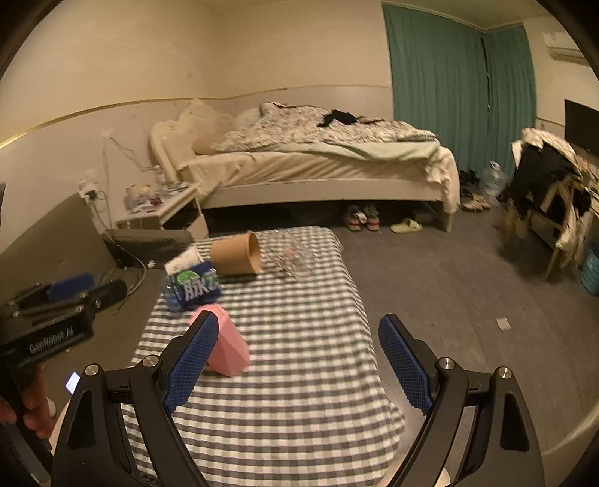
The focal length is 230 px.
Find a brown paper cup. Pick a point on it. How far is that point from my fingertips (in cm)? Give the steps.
Where the fingertips would meet: pixel (301, 315), depth ≈ 12.9 cm
Brown paper cup: pixel (234, 256), depth ≈ 43.6 cm
Forward = object depth - fingertip depth = 43.6 - 12.9 = 30.7 cm
Right of the fingertips ≈ -12.8 cm
Down from the fingertips ≈ -2.8 cm
Total distance = √(forward² + right² + down²) = √(30.7² + (-12.8)² + (-2.8)²) = 33.4 cm
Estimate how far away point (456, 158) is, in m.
2.523
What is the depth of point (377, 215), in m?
1.571
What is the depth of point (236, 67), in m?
2.157
